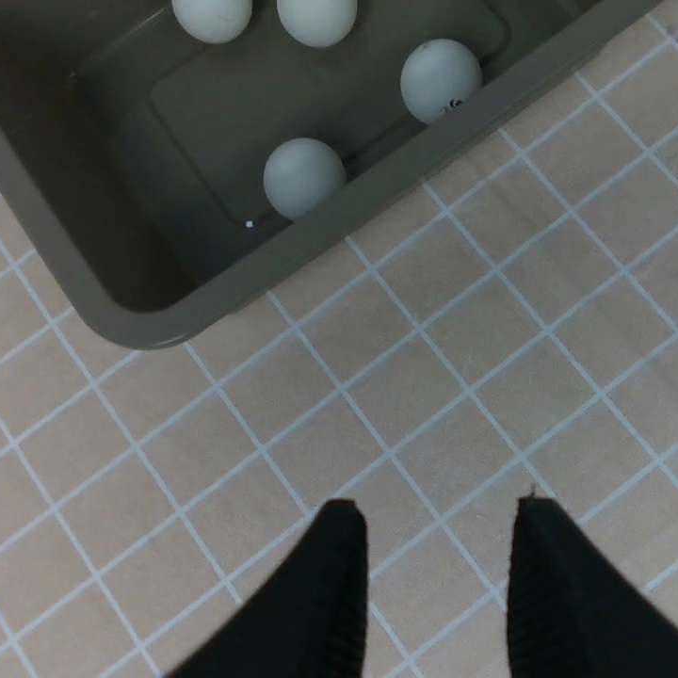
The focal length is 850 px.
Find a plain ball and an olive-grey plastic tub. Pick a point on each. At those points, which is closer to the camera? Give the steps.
Plain ball: at (305, 170), depth ≈ 39.5 cm
Olive-grey plastic tub: at (125, 119), depth ≈ 45.2 cm
Comparison: 39.5 < 45.2
Closer: plain ball
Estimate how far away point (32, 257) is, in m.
0.441
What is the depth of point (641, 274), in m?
0.410
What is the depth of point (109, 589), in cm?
40.0
